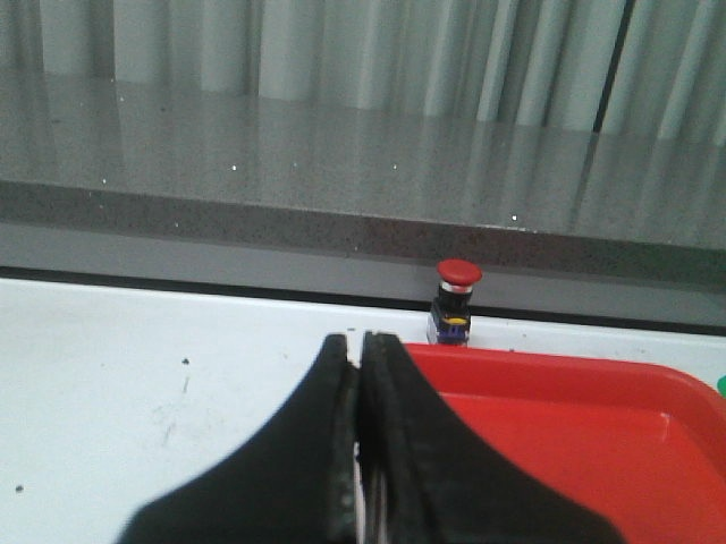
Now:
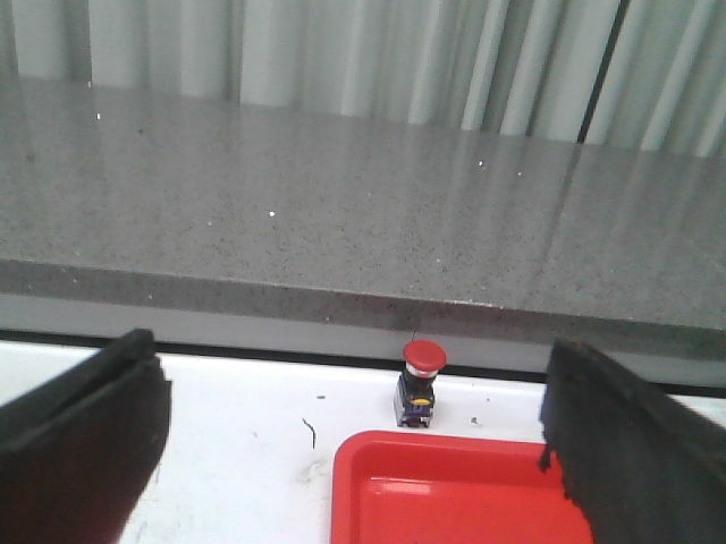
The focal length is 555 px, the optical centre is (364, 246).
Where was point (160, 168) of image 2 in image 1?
[183, 132]
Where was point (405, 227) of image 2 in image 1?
[430, 177]
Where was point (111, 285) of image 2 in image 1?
[137, 211]
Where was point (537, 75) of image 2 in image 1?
[551, 60]
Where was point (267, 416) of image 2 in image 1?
[295, 339]
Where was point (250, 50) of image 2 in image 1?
[269, 42]
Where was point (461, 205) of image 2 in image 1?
[484, 166]
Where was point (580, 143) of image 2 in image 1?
[596, 132]
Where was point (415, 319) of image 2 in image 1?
[446, 247]
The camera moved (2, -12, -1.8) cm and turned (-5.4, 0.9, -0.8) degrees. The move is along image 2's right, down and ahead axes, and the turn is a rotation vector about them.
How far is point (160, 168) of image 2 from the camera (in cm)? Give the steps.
Same point in image 1: (183, 132)
Lens distortion: small
With the camera's turn undone = (183, 132) rotated by (5.4, -0.9, 0.8) degrees = (171, 73)
Parallax in y = 73 - 168 = -95 px
Pixels from centre = 73 - 246 = -173 px
Depth = (focal length * move down - pixels from centre * move ahead) / parallax = (555 * (-12) - (-173) * (-1.8)) / (-95) = (-6660 - 311.4) / (-95) = -6971.4 / (-95) = 73.4 cm
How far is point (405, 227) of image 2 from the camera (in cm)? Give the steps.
Same point in image 1: (430, 177)
Lens distortion: small
With the camera's turn undone = (430, 177) rotated by (5.4, -0.9, 0.8) degrees = (424, 124)
Parallax in y = 124 - 227 = -103 px
Pixels from centre = 124 - 246 = -122 px
Depth = (focal length * move down - pixels from centre * move ahead) / parallax = (555 * (-12) - (-122) * (-1.8)) / (-103) = (-6660 - 219.6) / (-103) = -6879.6 / (-103) = 66.8 cm
